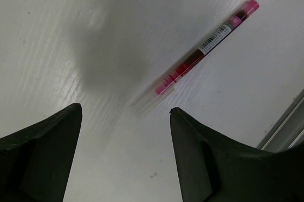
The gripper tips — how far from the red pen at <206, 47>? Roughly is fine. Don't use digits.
Four inches
